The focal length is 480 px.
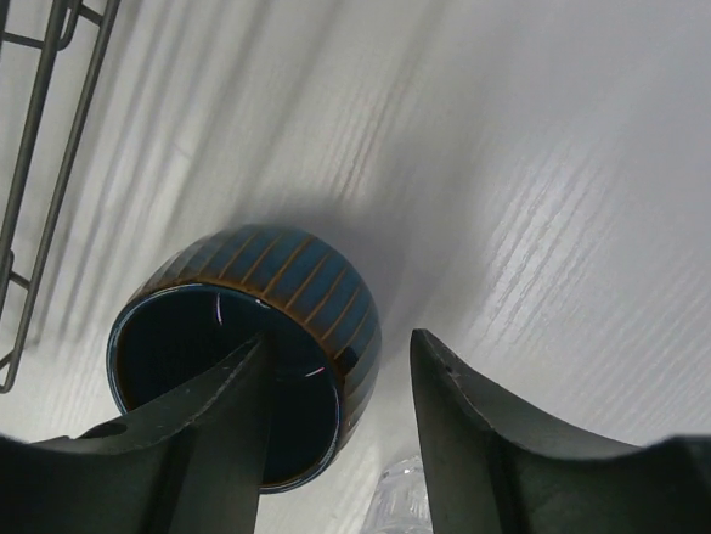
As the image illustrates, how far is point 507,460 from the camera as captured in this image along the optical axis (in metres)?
0.060

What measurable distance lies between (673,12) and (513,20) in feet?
0.149

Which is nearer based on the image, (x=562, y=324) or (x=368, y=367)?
(x=368, y=367)

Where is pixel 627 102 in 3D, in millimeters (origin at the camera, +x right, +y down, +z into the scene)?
(86, -52, 150)

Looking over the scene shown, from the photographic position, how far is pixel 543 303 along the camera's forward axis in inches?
6.98

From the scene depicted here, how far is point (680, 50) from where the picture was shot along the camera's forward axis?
0.143 m

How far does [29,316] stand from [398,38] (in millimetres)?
195

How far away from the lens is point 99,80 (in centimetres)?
18.1

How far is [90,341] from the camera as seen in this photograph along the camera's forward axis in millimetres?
225

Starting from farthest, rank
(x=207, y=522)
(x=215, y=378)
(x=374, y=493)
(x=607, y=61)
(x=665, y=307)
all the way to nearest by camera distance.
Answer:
1. (x=374, y=493)
2. (x=665, y=307)
3. (x=607, y=61)
4. (x=215, y=378)
5. (x=207, y=522)

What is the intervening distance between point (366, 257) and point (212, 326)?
64 mm

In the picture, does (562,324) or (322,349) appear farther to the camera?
(562,324)

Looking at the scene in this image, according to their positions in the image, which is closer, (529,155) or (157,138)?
(529,155)

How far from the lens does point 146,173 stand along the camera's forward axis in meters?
0.190

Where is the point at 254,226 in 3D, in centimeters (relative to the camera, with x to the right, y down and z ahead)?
(-3.4, -1.3, 16.0)

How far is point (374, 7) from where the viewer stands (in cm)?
15.5

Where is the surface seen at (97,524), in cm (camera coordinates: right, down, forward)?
(-2.7, 2.7, 4.9)

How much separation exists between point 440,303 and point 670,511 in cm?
15.1

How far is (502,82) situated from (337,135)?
0.191 feet

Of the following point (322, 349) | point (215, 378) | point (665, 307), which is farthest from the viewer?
point (665, 307)

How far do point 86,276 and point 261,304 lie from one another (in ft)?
0.425

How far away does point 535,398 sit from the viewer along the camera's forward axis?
7.52 inches

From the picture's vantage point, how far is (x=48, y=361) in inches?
9.27
